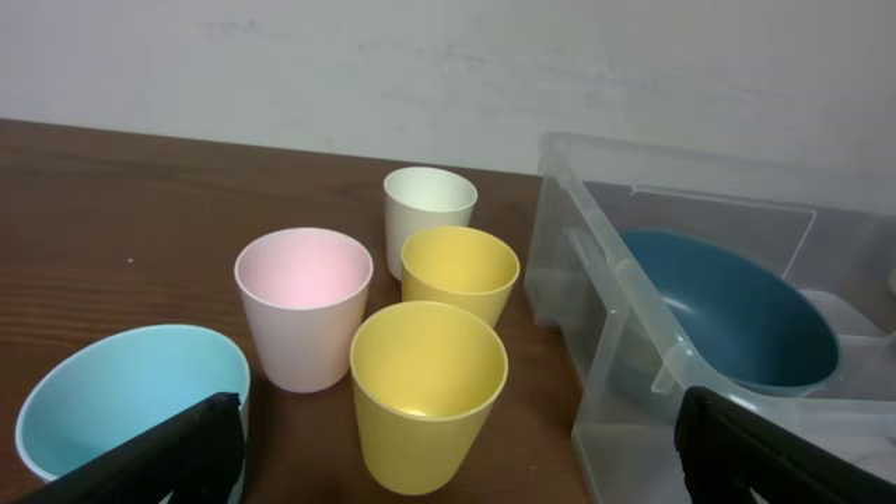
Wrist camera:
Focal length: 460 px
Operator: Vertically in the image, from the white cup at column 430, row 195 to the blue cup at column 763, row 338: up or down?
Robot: down
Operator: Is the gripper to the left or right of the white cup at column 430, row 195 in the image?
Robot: right
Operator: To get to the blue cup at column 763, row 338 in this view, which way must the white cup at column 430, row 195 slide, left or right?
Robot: right
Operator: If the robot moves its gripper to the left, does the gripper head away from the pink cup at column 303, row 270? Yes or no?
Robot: No.
